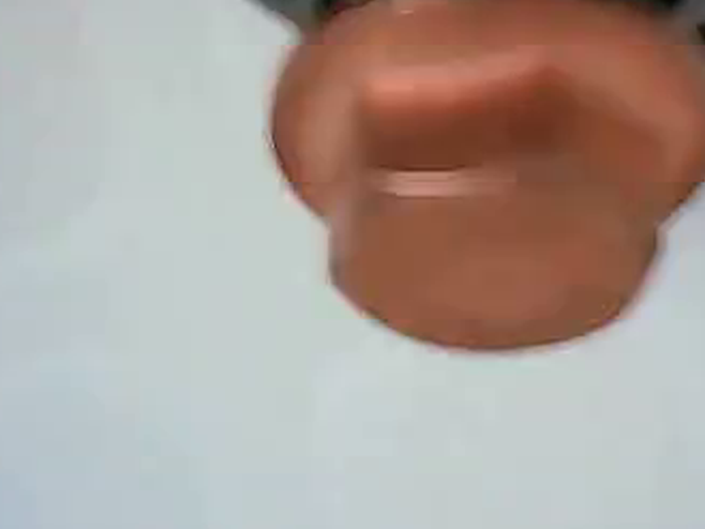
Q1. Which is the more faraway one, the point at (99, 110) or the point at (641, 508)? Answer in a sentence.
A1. Between the point at (99, 110) and the point at (641, 508), the object deeper in the scene is the point at (641, 508).

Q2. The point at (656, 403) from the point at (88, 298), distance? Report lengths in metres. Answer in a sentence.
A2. Measured in 3D, the distance from the point at (656, 403) to the point at (88, 298) is 0.163 metres.

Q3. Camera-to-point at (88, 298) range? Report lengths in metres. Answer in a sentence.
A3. The range from the camera to the point at (88, 298) is 0.240 metres.

